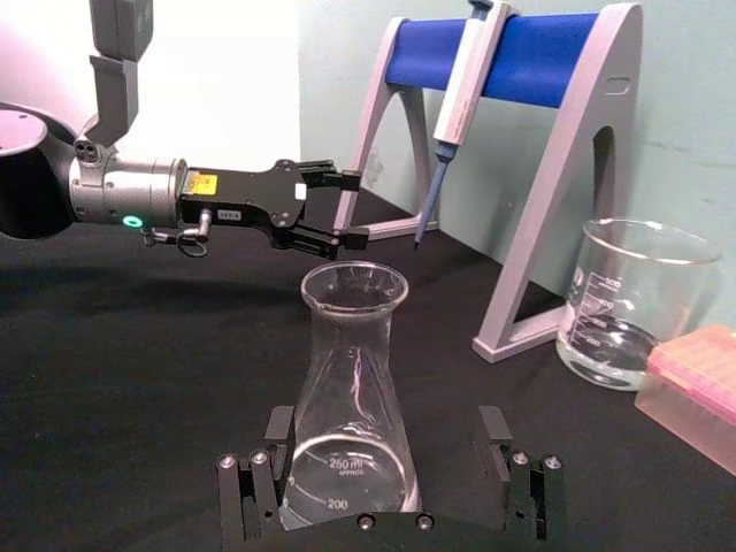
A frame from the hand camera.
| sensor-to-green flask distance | Not in the image. |
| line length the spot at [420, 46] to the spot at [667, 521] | 46 cm. |
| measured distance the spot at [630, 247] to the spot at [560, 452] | 19 cm. |
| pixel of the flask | [351, 403] |
